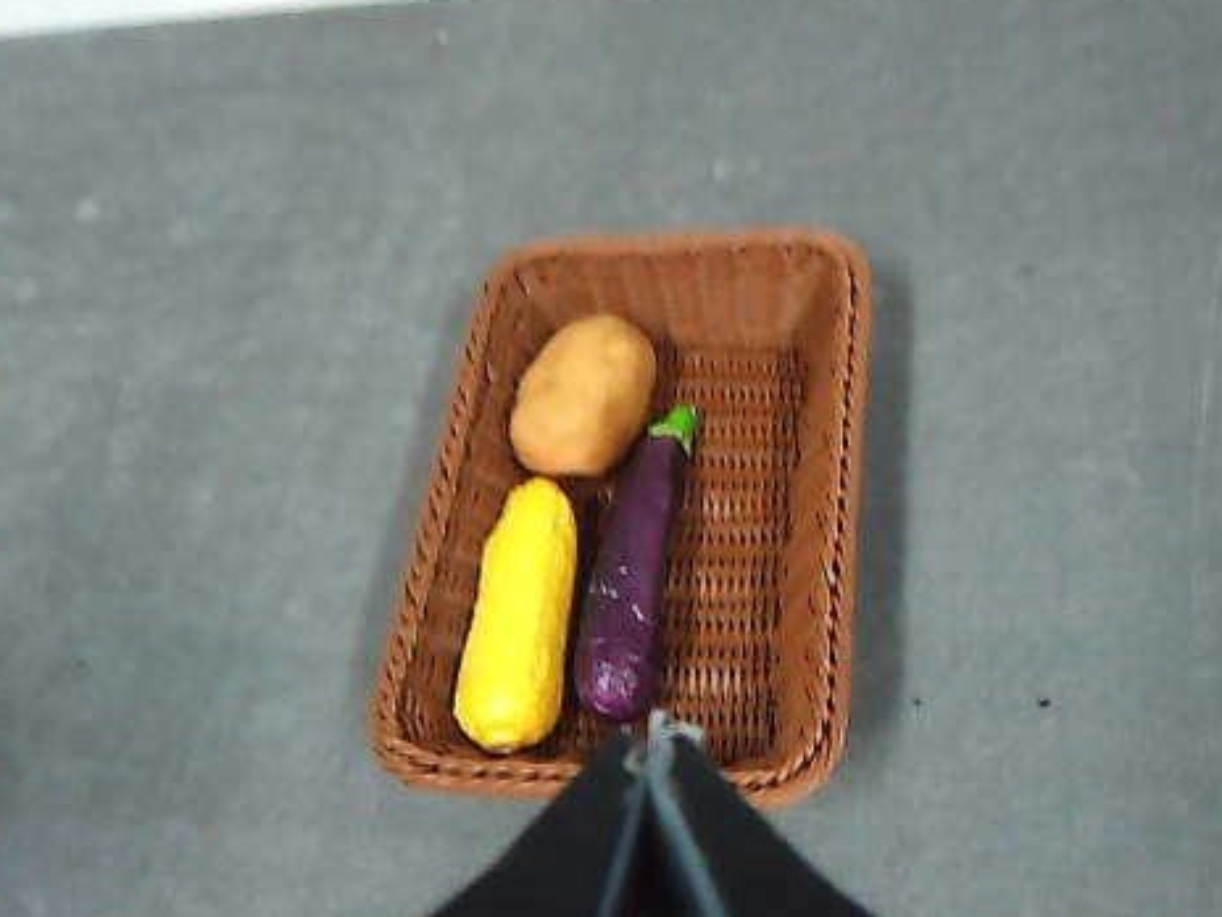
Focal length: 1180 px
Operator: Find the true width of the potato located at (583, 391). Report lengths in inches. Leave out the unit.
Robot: 2.4
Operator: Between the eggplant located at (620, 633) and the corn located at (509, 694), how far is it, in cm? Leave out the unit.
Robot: 5.1
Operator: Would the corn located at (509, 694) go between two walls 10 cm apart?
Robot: yes
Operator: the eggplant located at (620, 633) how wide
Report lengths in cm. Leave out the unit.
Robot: 3.1
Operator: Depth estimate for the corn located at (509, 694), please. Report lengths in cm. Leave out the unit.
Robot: 47.8
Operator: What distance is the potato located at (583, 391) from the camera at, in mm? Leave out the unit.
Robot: 539
